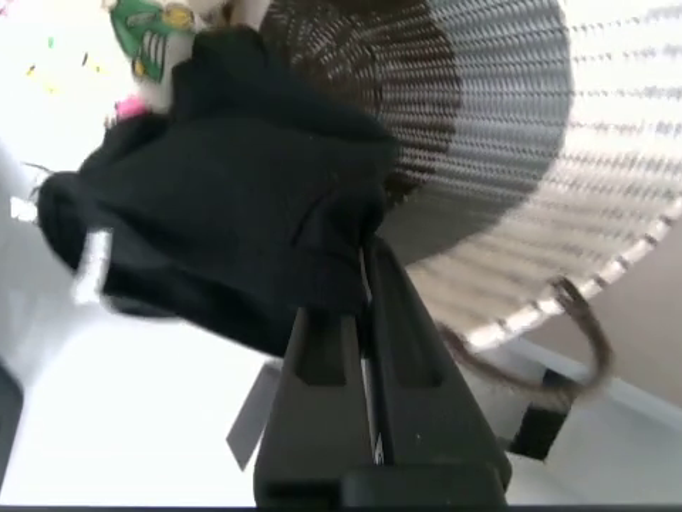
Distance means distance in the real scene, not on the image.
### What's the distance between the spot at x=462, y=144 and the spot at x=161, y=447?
65.0 cm or so.

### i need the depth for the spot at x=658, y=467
Maybe 93.6 cm.

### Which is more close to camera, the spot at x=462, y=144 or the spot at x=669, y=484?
It's the spot at x=462, y=144.

